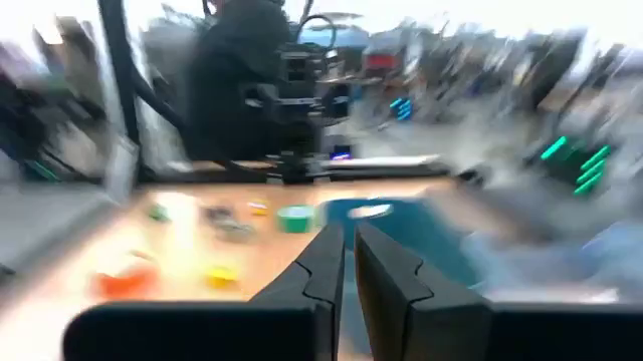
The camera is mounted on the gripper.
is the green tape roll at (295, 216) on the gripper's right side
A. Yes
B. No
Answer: B.
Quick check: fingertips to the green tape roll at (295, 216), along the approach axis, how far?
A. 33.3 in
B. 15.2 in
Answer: B.
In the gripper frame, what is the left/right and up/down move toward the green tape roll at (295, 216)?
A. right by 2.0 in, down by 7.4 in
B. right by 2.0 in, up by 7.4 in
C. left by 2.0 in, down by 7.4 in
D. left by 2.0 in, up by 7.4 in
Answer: C.
